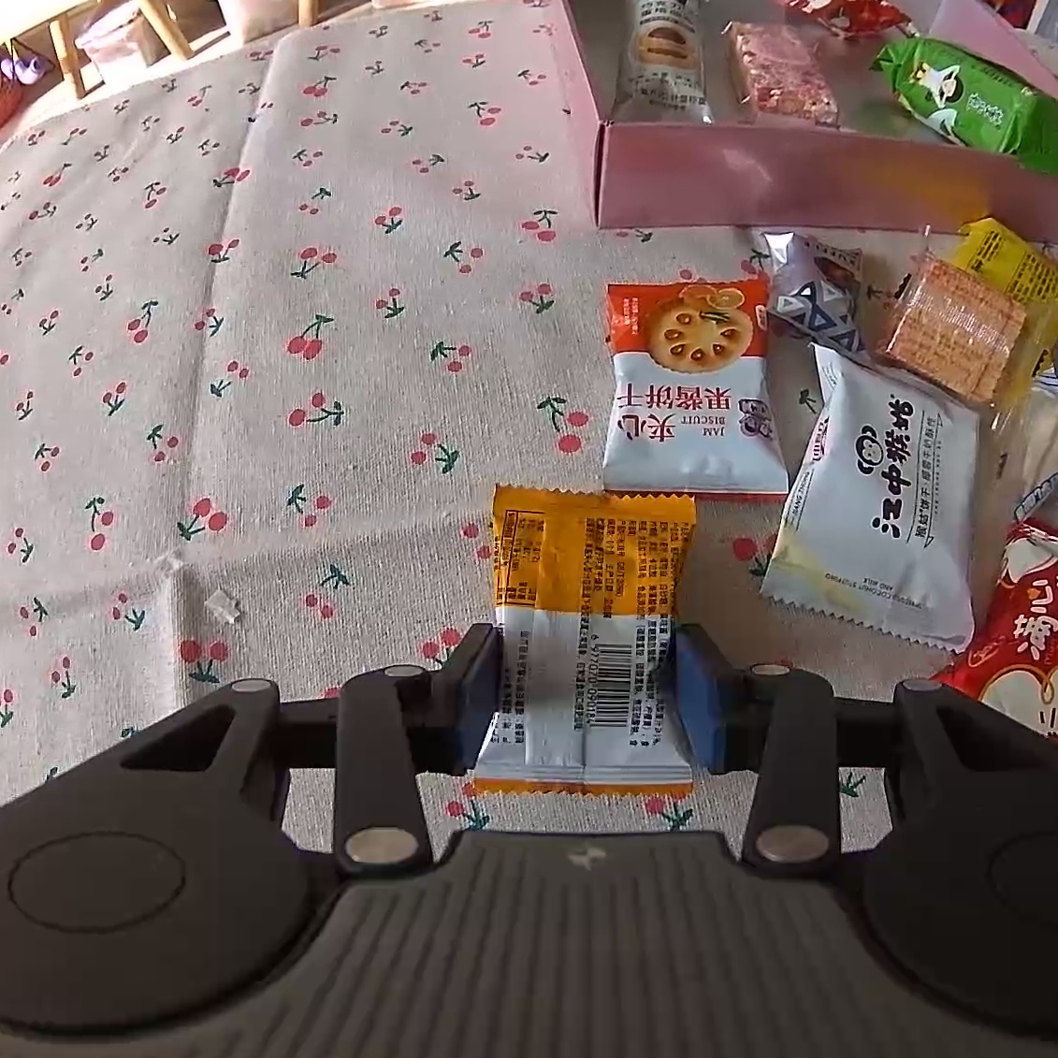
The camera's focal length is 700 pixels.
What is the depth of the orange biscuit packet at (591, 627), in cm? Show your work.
Physical span ≈ 6.1 cm
Edges: (582, 791), (599, 496)
Span in pixels = sqrt((599 - 582)^2 + (791 - 496)^2) = 295 px
Distance = focal length * physical span / span in pixels = 700 * 6.1 / 295 = 14.5 cm
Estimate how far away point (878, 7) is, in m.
0.283
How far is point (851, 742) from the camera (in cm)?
8.9
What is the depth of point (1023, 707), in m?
0.142
